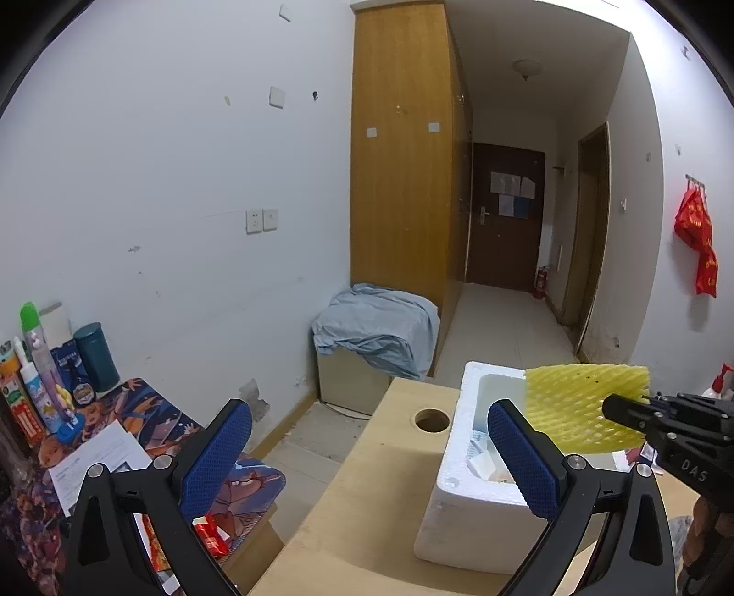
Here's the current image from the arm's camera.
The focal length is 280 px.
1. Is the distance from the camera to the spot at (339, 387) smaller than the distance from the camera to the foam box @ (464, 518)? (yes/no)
no
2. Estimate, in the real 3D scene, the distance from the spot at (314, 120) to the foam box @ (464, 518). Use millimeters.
1465 mm
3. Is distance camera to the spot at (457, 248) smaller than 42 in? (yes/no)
no
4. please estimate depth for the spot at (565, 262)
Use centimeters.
256.9 cm
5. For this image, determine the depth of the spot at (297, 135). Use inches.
39.9 in
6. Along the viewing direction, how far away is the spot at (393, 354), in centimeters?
127.2 cm
